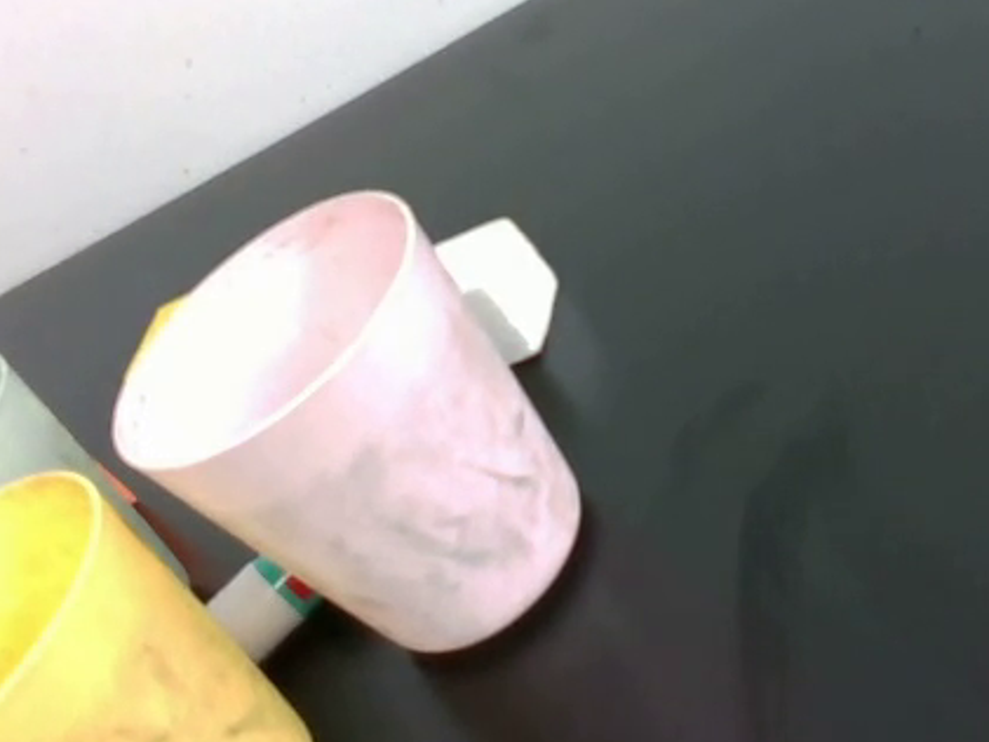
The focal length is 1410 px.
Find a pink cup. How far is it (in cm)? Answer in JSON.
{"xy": [365, 442], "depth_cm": 23.5}
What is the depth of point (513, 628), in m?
0.275
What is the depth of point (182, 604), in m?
0.247
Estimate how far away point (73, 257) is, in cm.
53.5
